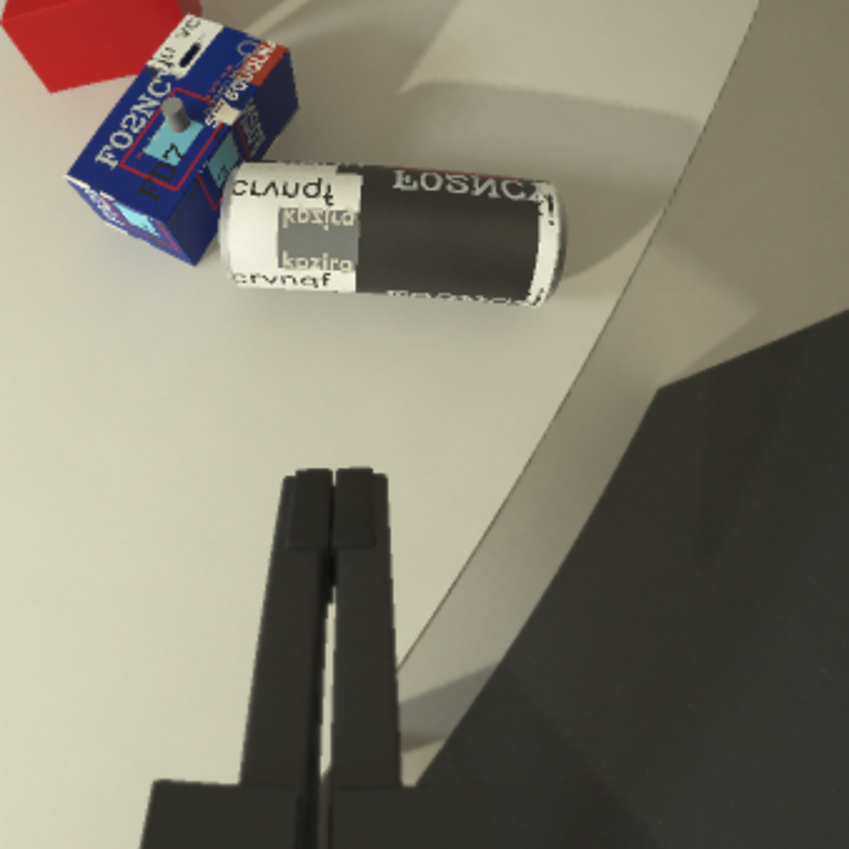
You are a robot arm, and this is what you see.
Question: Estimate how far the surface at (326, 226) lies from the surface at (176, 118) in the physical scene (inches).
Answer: 3.0 inches.

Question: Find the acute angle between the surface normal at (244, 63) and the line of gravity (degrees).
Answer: 0 deg.

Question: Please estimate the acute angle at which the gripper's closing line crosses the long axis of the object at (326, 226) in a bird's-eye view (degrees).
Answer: 6 deg.

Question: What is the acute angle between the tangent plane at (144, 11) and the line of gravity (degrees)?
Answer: 0 deg.

